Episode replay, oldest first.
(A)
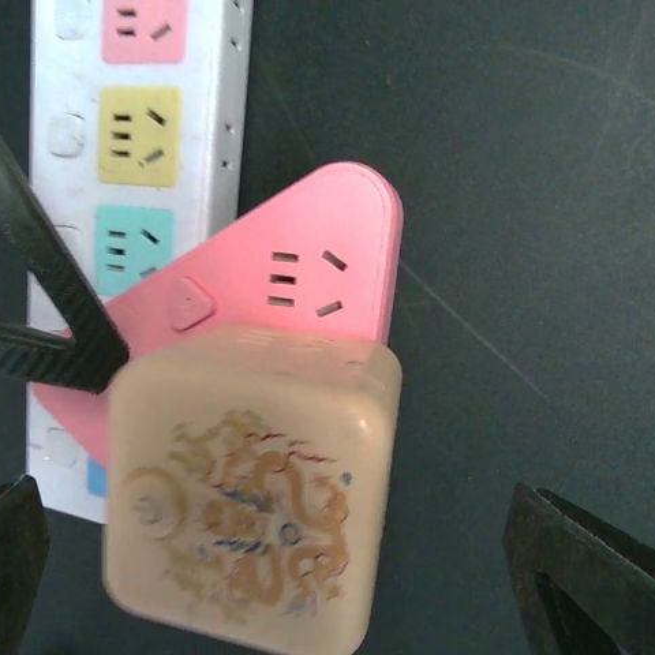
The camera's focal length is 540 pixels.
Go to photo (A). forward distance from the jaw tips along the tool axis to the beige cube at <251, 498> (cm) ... 0.6
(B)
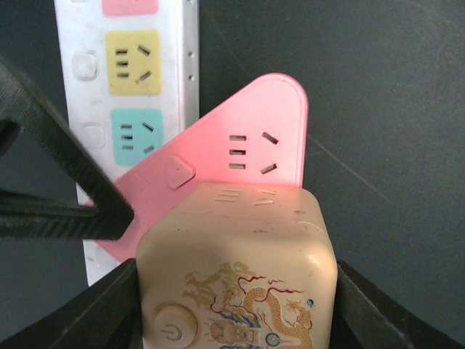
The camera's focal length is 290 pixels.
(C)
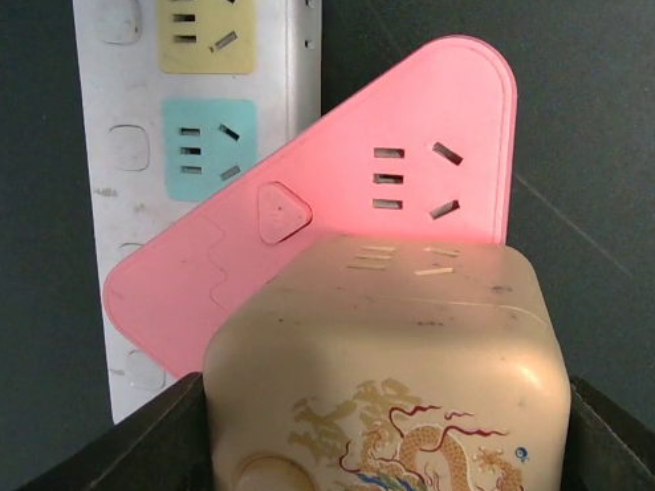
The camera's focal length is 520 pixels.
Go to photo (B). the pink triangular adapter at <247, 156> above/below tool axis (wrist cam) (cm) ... up by 2.6
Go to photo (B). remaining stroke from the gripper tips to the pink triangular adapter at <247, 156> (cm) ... 4.3
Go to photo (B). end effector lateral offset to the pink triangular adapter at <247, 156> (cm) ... right by 0.5
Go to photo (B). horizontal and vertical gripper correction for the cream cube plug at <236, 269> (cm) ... right by 0.0 / up by 1.7
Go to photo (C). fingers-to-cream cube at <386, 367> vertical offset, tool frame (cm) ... up by 2.0
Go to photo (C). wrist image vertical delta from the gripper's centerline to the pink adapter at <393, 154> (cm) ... up by 3.1
